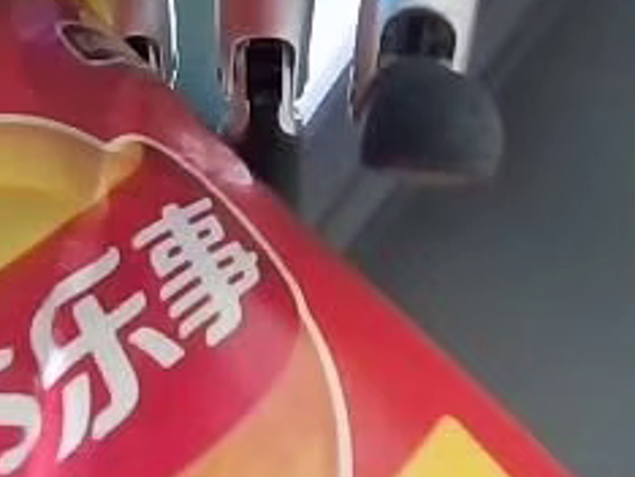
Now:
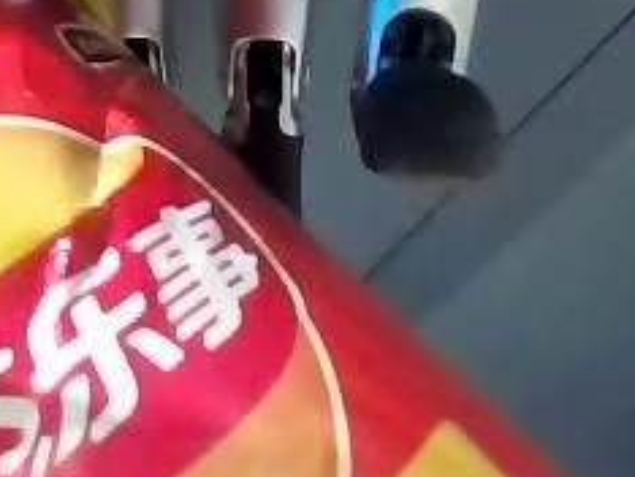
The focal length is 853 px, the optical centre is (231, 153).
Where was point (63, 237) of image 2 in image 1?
moved
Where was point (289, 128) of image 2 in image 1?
on the gripper
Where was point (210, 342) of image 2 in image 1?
moved
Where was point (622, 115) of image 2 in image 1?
out of view
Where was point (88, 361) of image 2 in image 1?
moved
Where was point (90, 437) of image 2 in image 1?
moved
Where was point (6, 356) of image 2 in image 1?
moved
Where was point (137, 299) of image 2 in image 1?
moved
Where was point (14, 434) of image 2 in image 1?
moved
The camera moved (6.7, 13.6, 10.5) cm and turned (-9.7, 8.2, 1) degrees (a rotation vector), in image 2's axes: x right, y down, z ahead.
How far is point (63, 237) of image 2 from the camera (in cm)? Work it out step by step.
Match in image 1: it moved, so can't triangulate
Depth by eye: about 8.7 cm
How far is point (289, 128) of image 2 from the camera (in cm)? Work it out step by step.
Match in image 1: it moves with the camera, so can't triangulate
Depth by eye: about 15.0 cm
